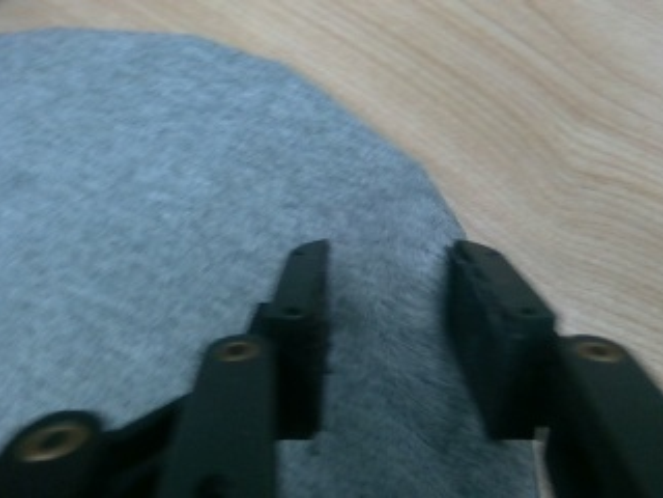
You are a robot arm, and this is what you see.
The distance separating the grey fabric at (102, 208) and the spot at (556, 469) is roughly 0.11 m.
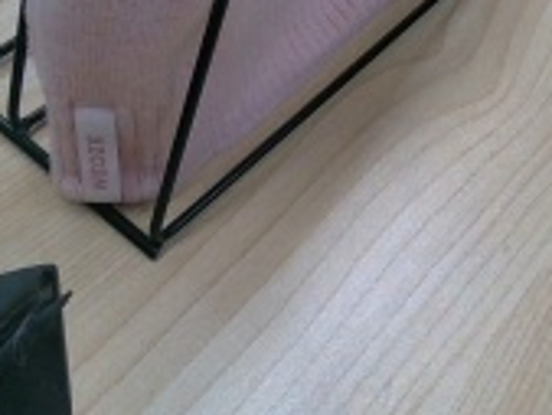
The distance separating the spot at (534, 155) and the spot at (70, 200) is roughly 0.15 m.
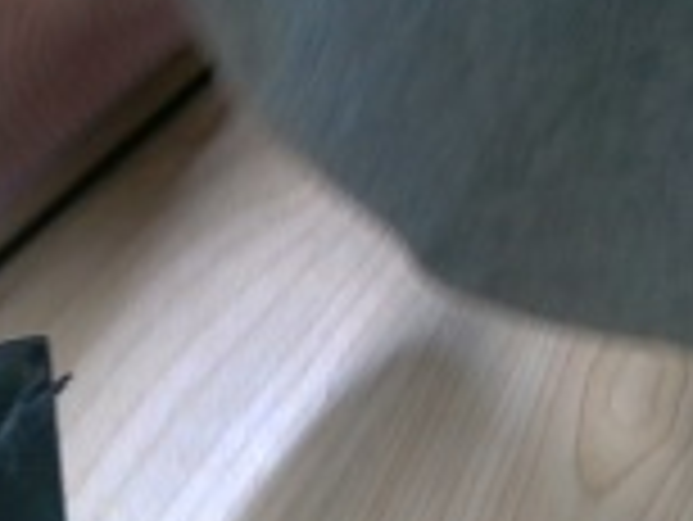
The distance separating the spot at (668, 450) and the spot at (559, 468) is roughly 0.03 m.
